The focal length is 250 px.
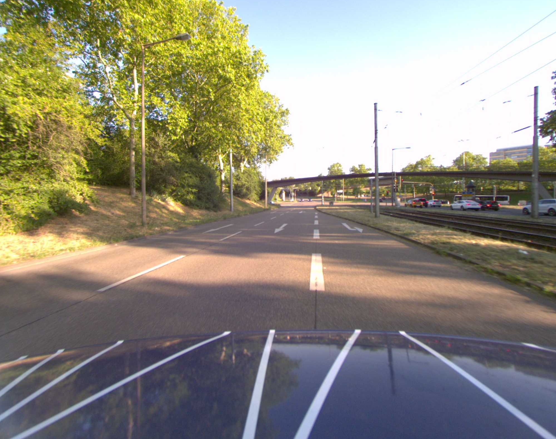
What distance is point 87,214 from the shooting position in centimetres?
1342

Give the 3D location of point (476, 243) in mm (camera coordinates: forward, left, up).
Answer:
(8306, -6358, -742)

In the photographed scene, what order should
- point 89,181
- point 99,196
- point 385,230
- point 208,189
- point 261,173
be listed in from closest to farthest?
point 385,230 → point 99,196 → point 89,181 → point 208,189 → point 261,173

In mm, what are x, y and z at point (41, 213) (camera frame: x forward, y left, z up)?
(10386, 9938, 282)

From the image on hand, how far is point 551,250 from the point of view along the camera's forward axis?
830cm

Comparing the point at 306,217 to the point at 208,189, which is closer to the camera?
the point at 306,217

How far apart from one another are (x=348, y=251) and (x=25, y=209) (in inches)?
452

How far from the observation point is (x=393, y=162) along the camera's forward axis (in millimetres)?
43206

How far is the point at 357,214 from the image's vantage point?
24557 mm

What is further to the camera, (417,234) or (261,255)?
(417,234)

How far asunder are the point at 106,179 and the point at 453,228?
25.0m

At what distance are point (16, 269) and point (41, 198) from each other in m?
5.46

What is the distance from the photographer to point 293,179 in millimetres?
56244

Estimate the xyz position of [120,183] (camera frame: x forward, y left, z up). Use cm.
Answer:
(2250, 1432, 327)

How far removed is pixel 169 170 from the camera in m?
22.9

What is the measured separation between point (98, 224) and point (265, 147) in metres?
44.3

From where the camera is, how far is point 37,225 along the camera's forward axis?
987 cm

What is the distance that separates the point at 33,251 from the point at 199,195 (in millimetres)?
17141

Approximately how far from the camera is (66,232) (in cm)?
1074

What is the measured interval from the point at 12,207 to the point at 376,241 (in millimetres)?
13400

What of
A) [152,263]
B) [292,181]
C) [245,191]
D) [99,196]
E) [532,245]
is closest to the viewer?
[152,263]

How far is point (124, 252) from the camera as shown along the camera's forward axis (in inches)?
355

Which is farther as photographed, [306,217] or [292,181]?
[292,181]
